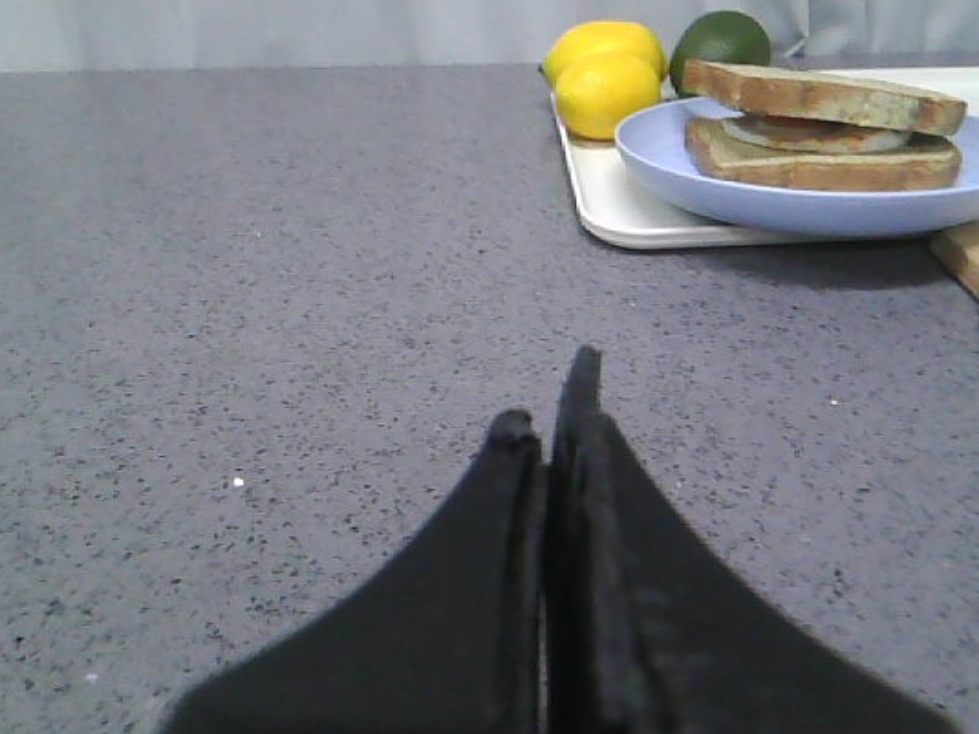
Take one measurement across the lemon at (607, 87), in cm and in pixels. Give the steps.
Physical size ≈ 6.8 cm
Edge pixels: (563, 123), (643, 59)
Size in the image = √((643 − 563)² + (123 − 59)²) = 102 px
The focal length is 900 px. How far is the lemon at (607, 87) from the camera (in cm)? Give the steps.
Depth = focal length × physical size / size in the image = 900 × 6.8 / 102 = 60.0 cm
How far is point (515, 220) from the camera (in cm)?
50.2
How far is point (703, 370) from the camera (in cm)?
37.5
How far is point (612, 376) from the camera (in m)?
0.370
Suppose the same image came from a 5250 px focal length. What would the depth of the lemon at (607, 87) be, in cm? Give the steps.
Depth = focal length × physical size / size in the image = 5250 × 6.8 / 102 = 350.0 cm
